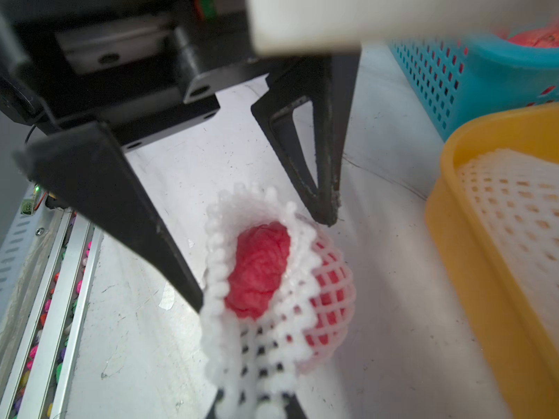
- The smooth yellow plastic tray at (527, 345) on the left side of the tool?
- Nope.
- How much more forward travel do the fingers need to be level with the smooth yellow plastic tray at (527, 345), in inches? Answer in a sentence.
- The smooth yellow plastic tray at (527, 345) lies ahead of the gripper tips, along the gripper axis, by 0.2in.
